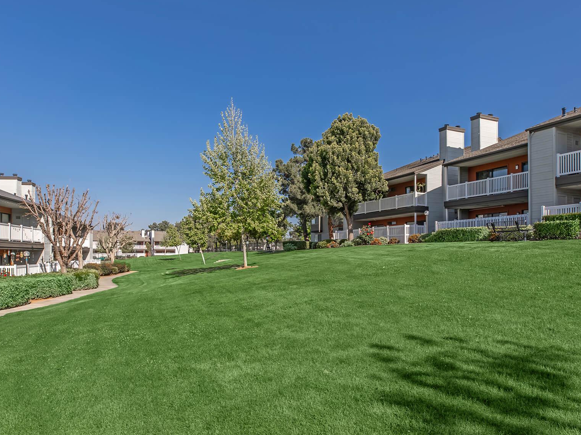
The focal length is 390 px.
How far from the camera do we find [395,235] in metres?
27.1

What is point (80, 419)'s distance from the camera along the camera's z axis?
156 inches

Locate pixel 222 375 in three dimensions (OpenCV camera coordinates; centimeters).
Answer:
(-86, 202, 476)

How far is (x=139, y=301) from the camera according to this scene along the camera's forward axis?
37.2ft

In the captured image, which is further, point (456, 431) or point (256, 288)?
point (256, 288)

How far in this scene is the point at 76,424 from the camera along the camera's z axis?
3.85m

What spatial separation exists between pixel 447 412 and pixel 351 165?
81.1 ft

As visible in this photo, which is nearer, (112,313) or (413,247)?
(112,313)

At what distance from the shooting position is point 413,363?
4.59 meters

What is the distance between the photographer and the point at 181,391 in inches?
174

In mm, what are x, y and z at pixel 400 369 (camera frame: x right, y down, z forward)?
(1287, 1803, 4442)

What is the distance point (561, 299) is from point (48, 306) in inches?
630

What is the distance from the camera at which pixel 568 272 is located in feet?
26.5

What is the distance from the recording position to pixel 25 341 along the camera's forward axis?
24.8ft

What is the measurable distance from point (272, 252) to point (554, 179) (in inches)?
800

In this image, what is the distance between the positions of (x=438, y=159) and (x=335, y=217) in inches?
387

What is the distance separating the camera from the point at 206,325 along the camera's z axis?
23.9 feet

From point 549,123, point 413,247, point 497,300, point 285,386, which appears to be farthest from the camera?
point 549,123

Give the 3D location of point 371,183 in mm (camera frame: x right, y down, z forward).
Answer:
(5708, -2306, 27604)

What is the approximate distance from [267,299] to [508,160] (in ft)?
70.2

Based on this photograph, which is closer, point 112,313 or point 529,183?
point 112,313

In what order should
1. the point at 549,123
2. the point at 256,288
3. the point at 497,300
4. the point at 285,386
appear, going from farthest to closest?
1. the point at 549,123
2. the point at 256,288
3. the point at 497,300
4. the point at 285,386

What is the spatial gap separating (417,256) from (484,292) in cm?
527
